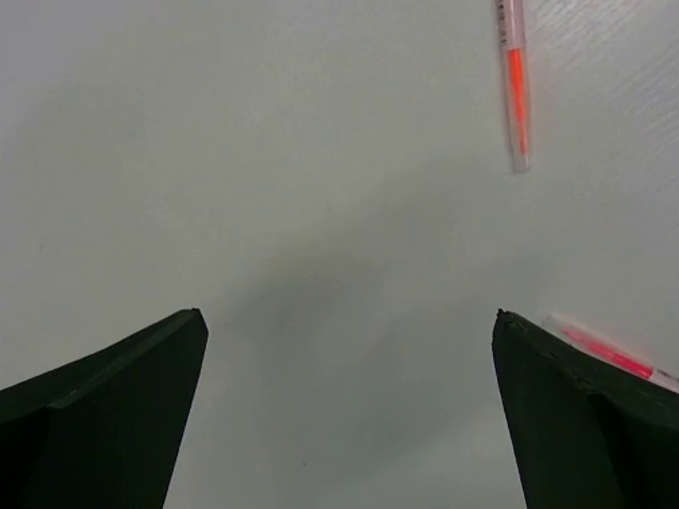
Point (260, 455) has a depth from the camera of 32.3 centimeters.
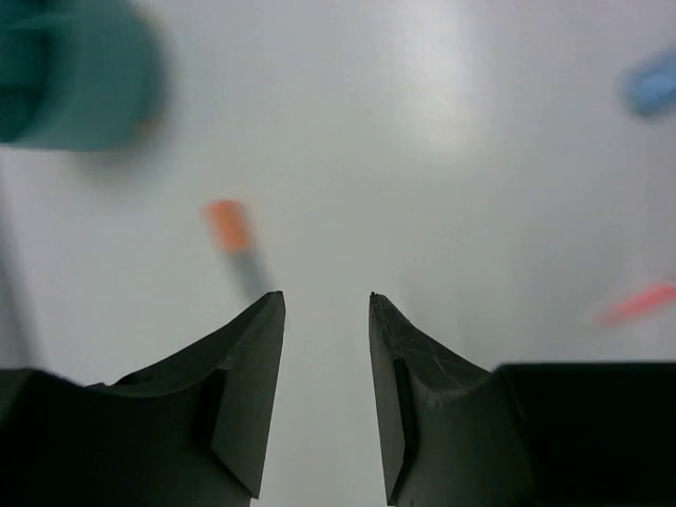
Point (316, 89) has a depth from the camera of 30.1 centimeters.
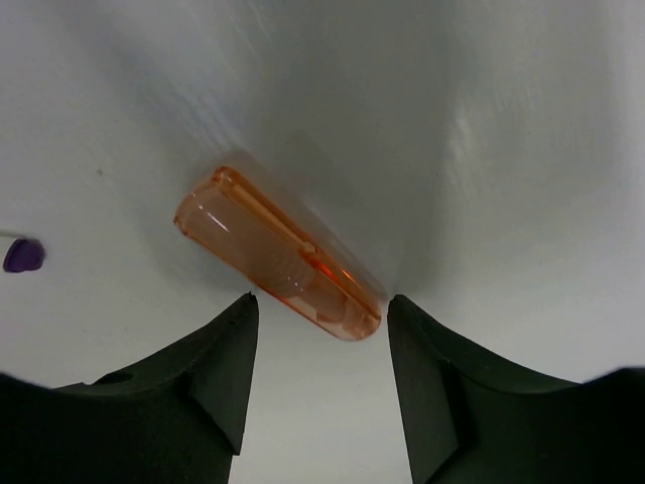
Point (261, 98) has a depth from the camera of 11.2 centimeters.
